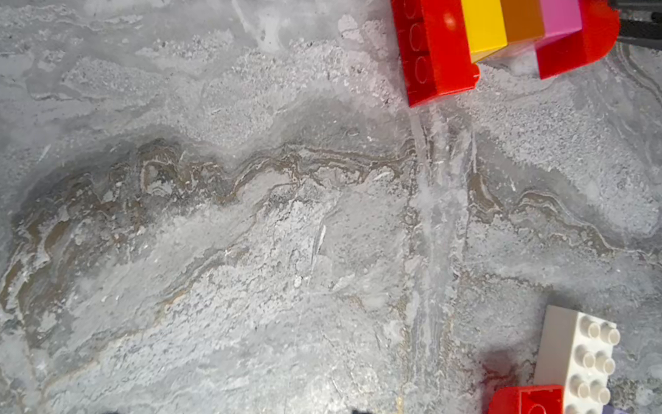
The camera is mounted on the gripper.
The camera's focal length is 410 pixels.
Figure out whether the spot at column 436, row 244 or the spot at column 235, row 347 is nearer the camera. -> spot at column 235, row 347
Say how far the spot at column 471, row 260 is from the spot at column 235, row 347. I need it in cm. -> 14.7
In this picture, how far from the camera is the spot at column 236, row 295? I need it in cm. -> 19.3
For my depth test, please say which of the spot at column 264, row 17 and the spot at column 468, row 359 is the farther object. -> spot at column 468, row 359
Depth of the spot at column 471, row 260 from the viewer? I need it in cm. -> 26.2
